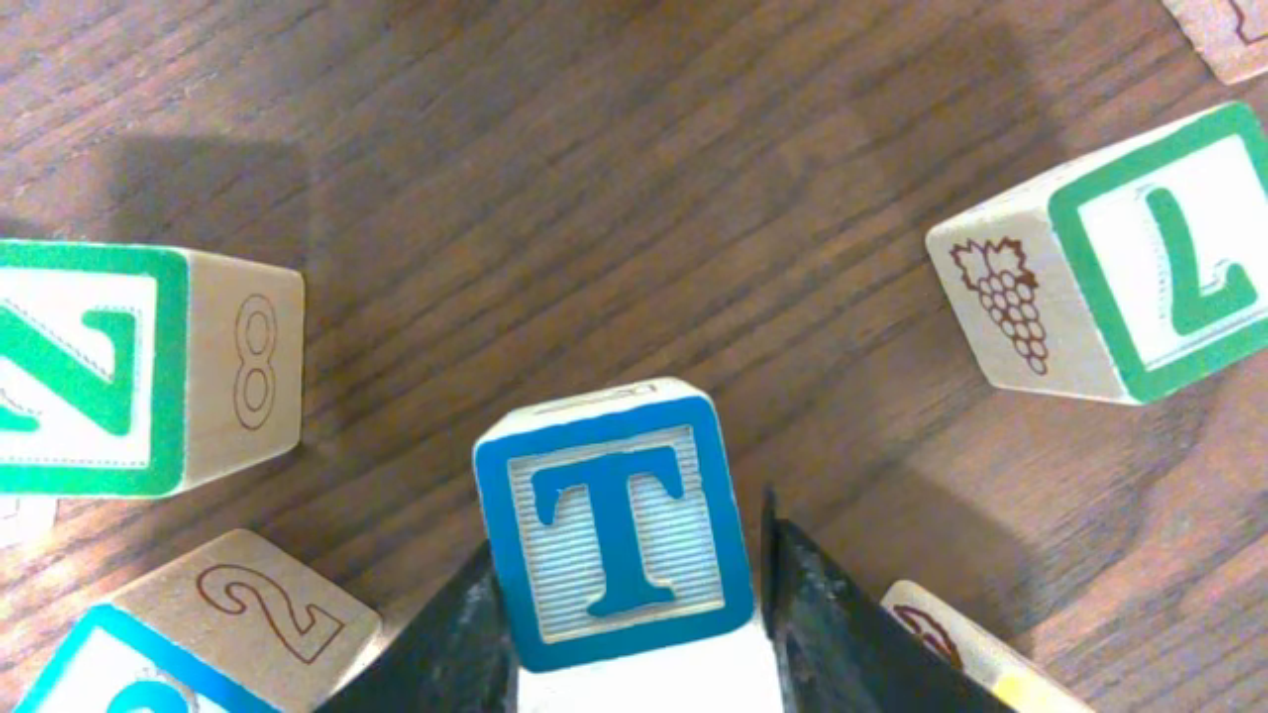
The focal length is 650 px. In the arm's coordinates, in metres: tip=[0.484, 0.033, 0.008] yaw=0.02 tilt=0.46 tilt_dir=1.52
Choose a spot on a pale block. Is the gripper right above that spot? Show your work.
Pale block: at (151, 333)
Spot straight below the gripper: (626, 588)
Gap right in the picture ≈ -0.056 m
Gap up in the picture ≈ 0.036 m
Picture right, in the arm's axes = (cos(yaw), sin(yaw)) = (cos(0.02), sin(0.02)) = (1.000, 0.020)
Picture up, in the arm's axes = (-sin(yaw), cos(yaw)) = (-0.020, 1.000)
Move = gap right * picture right + gap up * picture up = -0.056 * (1.000, 0.020) + 0.036 * (-0.020, 1.000) = (-0.057, 0.035) m
Goal = tip + move = (0.484, 0.033) + (-0.057, 0.035) = (0.427, 0.068) m
Distance to move = sqrt((-0.057)^2 + 0.035^2) = 0.067 m
Lined up (within 0.02 m)? 0.067 >= 0.02, so no
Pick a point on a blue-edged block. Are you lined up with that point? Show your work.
Blue-edged block: at (601, 464)
Spot straight below the gripper: (626, 588)
Gap right in the picture ≈ -0.004 m
Gap up in the picture ≈ 0.021 m
Picture right, in the arm's axes = (cos(yaw), sin(yaw)) = (cos(0.02), sin(0.02)) = (1.000, 0.020)
Picture up, in the arm's axes = (-sin(yaw), cos(yaw)) = (-0.020, 1.000)
Move = gap right * picture right + gap up * picture up = -0.004 * (1.000, 0.020) + 0.021 * (-0.020, 1.000) = (-0.004, 0.021) m
Goal = tip + move = (0.484, 0.033) + (-0.004, 0.021) = (0.480, 0.054) m
Distance to move = sqrt((-0.004)^2 + 0.021^2) = 0.021 m
Lined up (within 0.02 m)? 0.021 >= 0.02, so no
